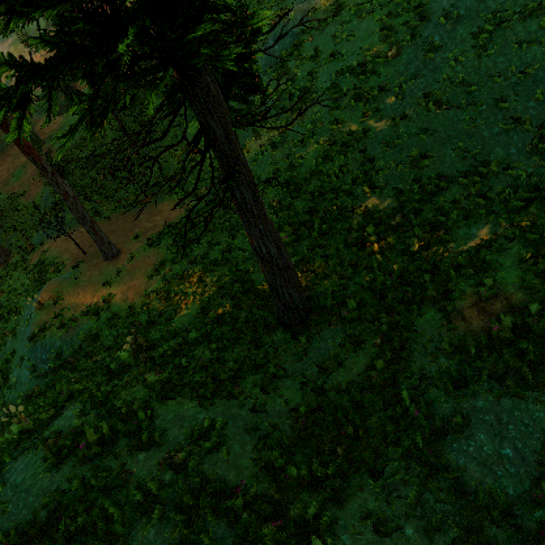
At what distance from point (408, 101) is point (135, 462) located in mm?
13724

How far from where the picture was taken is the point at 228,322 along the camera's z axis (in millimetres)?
13876

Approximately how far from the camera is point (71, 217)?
26177mm

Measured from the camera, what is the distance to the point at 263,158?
19.1 meters

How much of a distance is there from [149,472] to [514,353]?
7088 millimetres

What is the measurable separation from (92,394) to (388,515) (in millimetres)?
7915

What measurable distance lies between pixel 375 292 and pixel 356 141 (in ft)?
22.1

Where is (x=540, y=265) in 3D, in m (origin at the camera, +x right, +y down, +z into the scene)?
(5.65, -0.18, 8.98)

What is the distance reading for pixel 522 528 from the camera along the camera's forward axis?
627 cm

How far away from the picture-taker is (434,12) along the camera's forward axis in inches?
594

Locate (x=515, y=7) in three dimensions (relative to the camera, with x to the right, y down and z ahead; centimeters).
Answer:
(744, -815, 1232)

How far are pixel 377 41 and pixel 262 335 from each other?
501 inches

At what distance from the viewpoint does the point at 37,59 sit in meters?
49.9

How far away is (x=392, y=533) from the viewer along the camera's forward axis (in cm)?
652

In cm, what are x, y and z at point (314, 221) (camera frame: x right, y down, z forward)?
(145, -182, 1447)

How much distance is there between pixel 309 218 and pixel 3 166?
111 feet

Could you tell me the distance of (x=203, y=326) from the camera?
14554 mm

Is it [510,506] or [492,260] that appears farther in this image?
[492,260]

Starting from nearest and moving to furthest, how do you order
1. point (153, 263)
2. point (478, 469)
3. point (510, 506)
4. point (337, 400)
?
1. point (510, 506)
2. point (478, 469)
3. point (337, 400)
4. point (153, 263)

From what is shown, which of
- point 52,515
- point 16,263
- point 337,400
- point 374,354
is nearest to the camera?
point 52,515

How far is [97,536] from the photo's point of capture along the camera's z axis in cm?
704

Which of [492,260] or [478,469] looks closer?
[478,469]
